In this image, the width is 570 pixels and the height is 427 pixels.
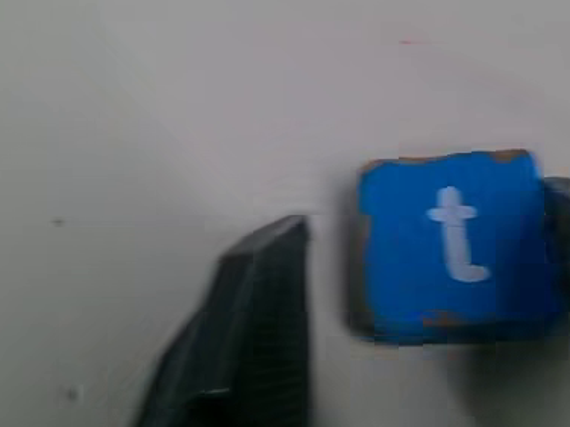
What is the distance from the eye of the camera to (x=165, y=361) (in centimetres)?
7.2

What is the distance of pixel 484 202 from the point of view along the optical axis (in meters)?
0.096

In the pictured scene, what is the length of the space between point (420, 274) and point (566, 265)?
0.022 meters

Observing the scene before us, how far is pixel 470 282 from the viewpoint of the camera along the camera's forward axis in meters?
0.092

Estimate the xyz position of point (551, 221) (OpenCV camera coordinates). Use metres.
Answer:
(0.043, 0.001, 0.093)

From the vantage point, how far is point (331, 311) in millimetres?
108

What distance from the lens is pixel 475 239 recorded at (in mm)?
94

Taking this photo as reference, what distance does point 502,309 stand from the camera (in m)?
0.090

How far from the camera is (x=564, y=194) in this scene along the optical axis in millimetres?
87

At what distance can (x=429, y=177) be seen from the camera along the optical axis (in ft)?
0.327

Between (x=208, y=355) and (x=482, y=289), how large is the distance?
4.5 cm

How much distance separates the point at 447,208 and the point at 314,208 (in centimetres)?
2.9

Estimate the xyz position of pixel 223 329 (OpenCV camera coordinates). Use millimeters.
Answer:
(-7, 14, 72)

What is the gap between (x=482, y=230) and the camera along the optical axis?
0.311ft

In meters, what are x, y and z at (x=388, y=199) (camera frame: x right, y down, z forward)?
(0.018, -0.002, 0.100)
